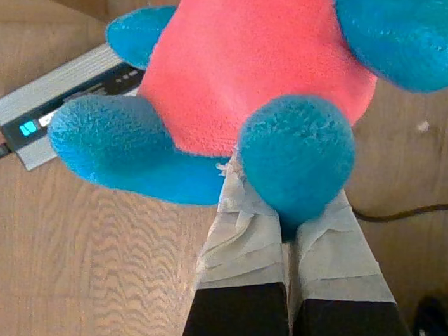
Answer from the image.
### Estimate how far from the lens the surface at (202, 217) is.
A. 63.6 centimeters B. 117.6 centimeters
A. 63.6 centimeters

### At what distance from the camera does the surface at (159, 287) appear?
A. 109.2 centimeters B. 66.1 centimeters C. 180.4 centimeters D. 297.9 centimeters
B. 66.1 centimeters

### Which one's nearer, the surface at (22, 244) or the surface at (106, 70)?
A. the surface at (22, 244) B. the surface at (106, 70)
B. the surface at (106, 70)

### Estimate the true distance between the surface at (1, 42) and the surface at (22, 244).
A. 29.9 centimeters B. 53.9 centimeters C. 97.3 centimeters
A. 29.9 centimeters

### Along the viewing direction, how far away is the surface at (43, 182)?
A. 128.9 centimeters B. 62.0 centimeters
B. 62.0 centimeters

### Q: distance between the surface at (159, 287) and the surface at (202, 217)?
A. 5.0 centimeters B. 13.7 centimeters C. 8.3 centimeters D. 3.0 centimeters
B. 13.7 centimeters

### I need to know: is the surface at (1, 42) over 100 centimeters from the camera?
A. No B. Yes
A. No

